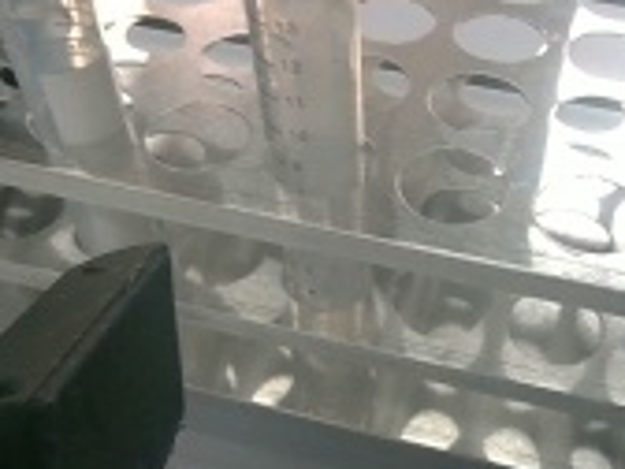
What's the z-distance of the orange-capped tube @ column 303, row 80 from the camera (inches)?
About 4.9 inches
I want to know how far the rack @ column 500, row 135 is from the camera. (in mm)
About 147 millimetres
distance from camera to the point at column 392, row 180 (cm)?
About 14.0 centimetres
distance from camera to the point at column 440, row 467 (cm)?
About 17.9 centimetres
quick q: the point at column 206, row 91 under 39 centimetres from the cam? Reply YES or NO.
YES
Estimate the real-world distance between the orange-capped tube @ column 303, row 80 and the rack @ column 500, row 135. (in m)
About 0.043 metres
